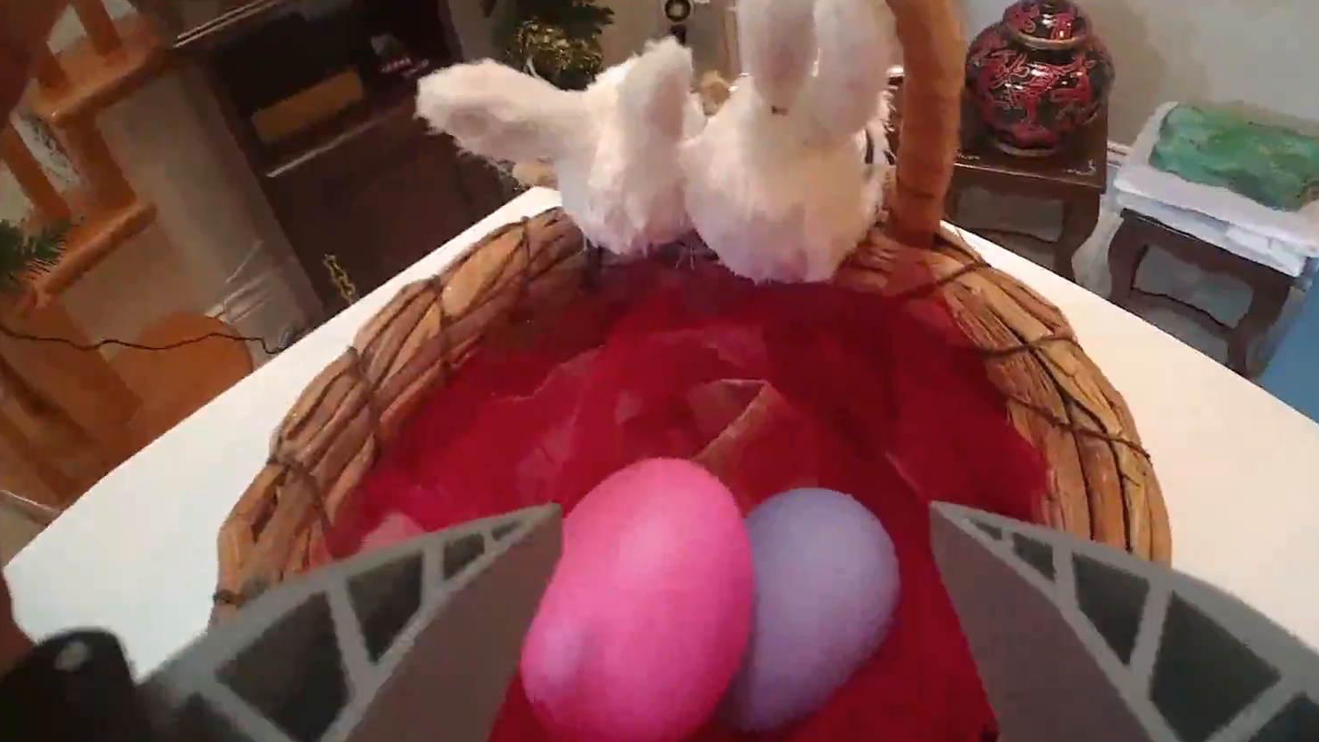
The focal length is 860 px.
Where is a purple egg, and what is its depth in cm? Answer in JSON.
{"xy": [811, 609], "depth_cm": 16.4}
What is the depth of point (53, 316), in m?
0.999
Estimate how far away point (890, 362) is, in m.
0.250
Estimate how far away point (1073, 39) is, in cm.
118.9
